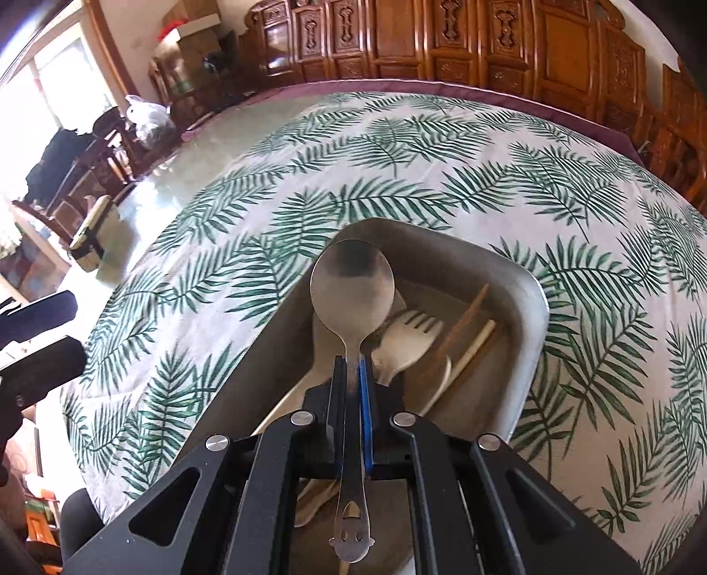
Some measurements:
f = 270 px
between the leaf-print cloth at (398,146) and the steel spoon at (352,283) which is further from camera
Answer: the leaf-print cloth
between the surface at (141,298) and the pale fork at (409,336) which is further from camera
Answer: the surface at (141,298)
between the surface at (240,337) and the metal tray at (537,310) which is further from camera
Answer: the surface at (240,337)
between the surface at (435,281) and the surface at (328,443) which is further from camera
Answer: the surface at (435,281)
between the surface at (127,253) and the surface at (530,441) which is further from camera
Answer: the surface at (127,253)
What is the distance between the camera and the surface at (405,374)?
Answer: ~12.8 cm
